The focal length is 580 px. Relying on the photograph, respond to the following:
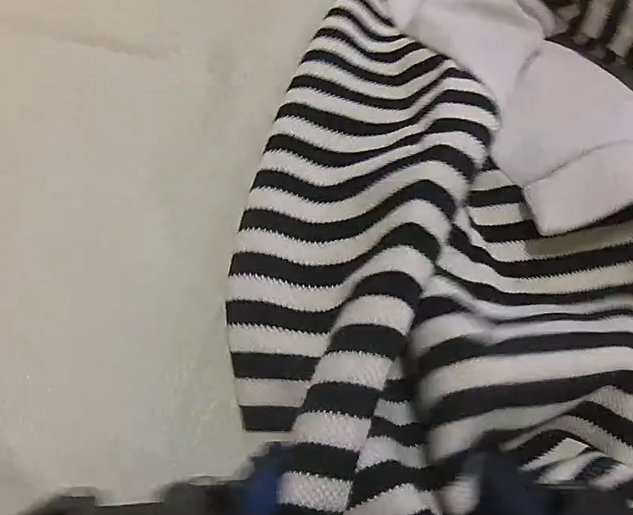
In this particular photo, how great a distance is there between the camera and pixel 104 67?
0.754ft

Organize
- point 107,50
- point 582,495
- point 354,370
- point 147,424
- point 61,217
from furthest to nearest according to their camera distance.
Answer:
point 107,50 → point 61,217 → point 147,424 → point 354,370 → point 582,495

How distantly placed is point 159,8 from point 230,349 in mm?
167

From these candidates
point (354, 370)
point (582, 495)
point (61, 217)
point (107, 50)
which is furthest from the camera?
point (107, 50)

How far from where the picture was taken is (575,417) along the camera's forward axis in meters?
0.153

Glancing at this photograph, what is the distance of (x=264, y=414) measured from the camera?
0.166 meters

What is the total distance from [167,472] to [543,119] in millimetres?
193

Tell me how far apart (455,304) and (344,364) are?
4.4 cm

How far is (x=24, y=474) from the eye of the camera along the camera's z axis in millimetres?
159

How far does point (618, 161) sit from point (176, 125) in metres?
0.170

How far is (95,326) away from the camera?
0.599 ft

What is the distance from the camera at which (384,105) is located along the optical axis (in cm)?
21.7

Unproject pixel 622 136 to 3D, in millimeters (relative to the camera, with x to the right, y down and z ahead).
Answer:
(122, -52, 206)

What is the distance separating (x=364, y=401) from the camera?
0.447ft

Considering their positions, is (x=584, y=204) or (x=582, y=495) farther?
(x=584, y=204)

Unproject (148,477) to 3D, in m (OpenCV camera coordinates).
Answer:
(-0.054, 0.066, 0.164)

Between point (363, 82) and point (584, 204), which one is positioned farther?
point (363, 82)

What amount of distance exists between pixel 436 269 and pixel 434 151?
1.80 inches

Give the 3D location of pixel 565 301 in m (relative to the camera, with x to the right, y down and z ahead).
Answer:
(0.083, 0.014, 0.180)

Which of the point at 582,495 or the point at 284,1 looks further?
the point at 284,1

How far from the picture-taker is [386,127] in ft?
0.692

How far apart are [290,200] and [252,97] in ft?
0.195

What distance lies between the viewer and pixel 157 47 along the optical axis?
23.6 cm
